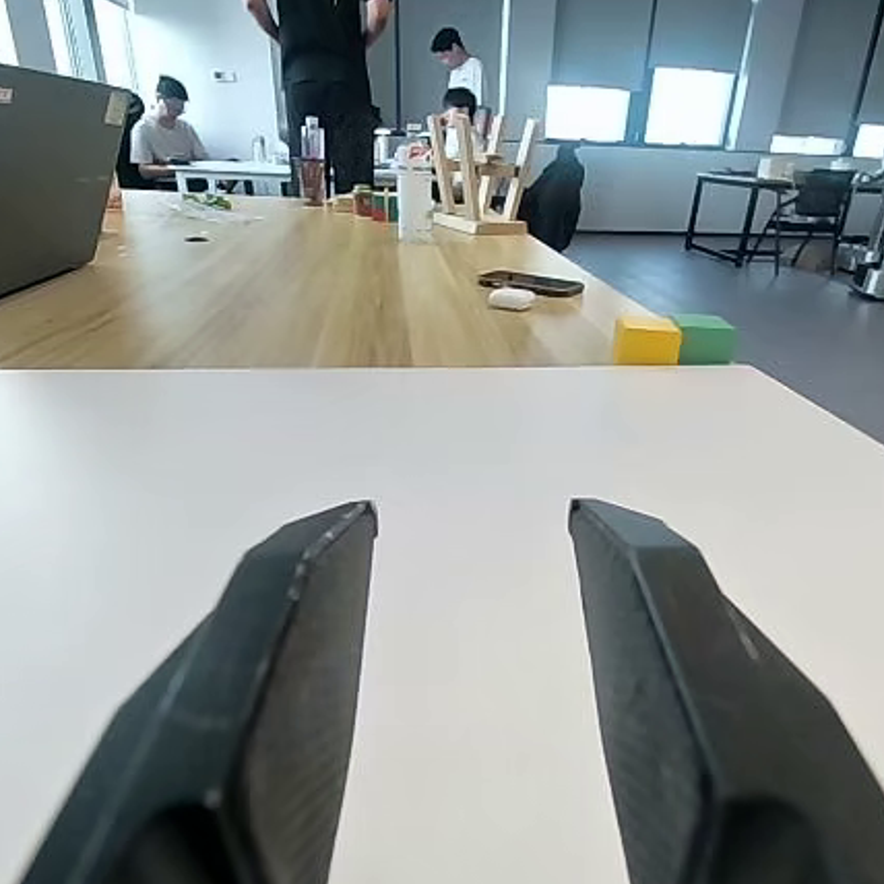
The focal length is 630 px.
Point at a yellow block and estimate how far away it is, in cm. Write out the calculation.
Pixel: (647, 341)
Edges: (616, 340), (680, 340)
Apparent size = 680 - 616 = 64 px
Physical size ≈ 5.1 cm
Distance from the camera = focal length * physical size / apparent size = 630 * 5.1 / 64 = 50.2 cm
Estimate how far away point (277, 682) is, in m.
0.06
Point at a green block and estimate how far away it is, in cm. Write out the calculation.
Pixel: (707, 337)
Edges: (682, 339), (734, 339)
Apparent size = 734 - 682 = 52 px
Physical size ≈ 4.5 cm
Distance from the camera = focal length * physical size / apparent size = 630 * 4.5 / 52 = 54.5 cm
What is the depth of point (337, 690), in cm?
7.8
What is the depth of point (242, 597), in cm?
6.7
